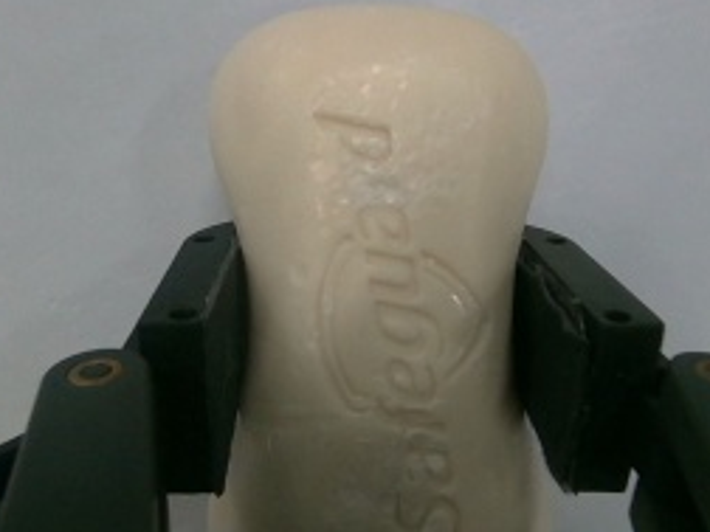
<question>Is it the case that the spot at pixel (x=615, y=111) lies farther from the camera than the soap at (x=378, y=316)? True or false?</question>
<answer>true</answer>
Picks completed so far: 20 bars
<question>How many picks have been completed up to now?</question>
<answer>So far, 20 bars have been picked.</answer>
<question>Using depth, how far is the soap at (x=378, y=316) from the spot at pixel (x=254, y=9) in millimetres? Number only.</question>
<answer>68</answer>
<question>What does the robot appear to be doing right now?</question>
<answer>It appears to be grasping a bar of soap between its two fingers.</answer>
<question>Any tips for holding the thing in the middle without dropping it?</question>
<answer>Grip it gently but firmly at the narrow waist, since its smooth surface could be slippery.</answer>
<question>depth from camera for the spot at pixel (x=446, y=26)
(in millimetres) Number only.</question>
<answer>81</answer>
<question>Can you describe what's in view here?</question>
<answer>A cream-coloured bar with a narrowed middle and raised or pressed lettering sits between two dark gripper fingers. Behind it is a plain, pale grey-white surface with nothing else on it.</answer>
